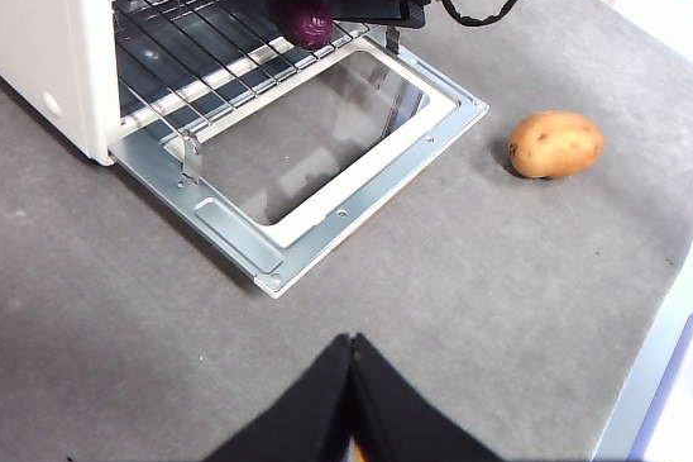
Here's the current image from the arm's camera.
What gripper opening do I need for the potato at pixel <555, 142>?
I'd say 61 millimeters.

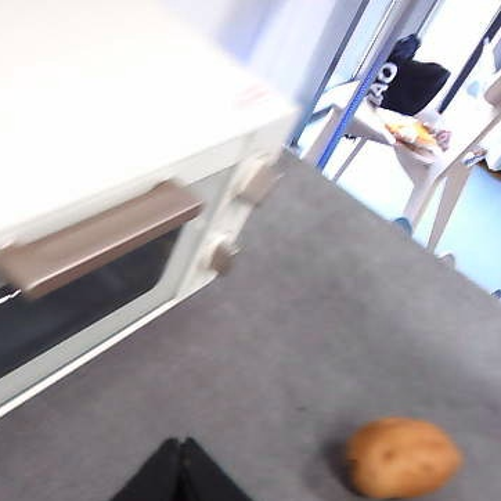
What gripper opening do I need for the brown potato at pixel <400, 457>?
I'd say 59 millimeters.

